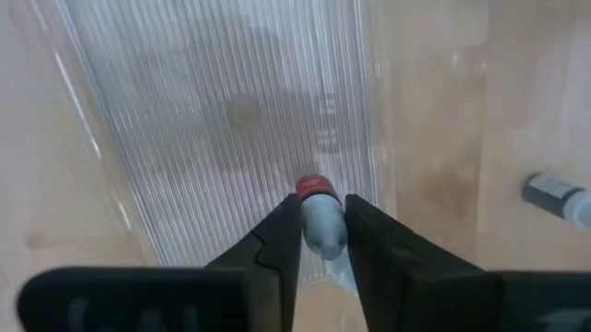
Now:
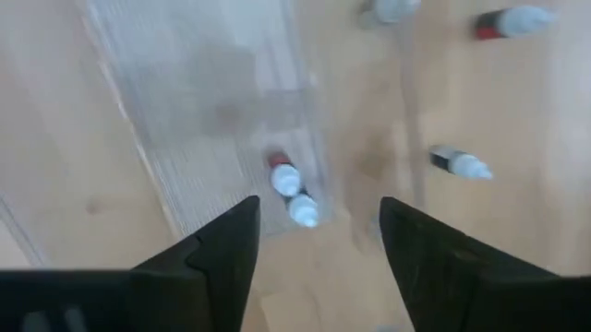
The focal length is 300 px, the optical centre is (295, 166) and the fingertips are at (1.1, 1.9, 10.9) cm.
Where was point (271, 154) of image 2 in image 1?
[303, 178]
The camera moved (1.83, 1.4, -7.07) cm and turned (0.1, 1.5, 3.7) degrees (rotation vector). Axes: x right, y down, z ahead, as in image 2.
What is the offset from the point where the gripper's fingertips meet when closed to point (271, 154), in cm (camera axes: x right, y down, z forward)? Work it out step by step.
Match in image 1: (303, 178)
Lens distortion: small
Without the rotation = (303, 178) rotated by (-0.1, -1.5, -3.7) degrees = (296, 178)
Shift in x = 296 - 271 = 25 px
Pixels from centre = 296 - 295 = 1 px
Depth = (focal length * move right - pixels from centre * move ahead) / shift = (300 * 1.83 - 1 * (-7.07)) / 25 = (549 - (-7.07)) / 25 = 556.07 / 25 = 22.2 cm
Right of the camera = (x - centre x) * depth / focal length = (271 - 295) * 22.2 / 300 = -1.8 cm
Down from the camera = (y - centre y) * depth / focal length = (154 - 166) * 22.2 / 300 = -0.9 cm
From the fingertips = (right, down, depth) - fingertips = (-1.8, -0.9, 22.2) - (1.1, 1.9, 10.9) = (-2.9, -2.8, 11.3) cm
Between the fingers? no
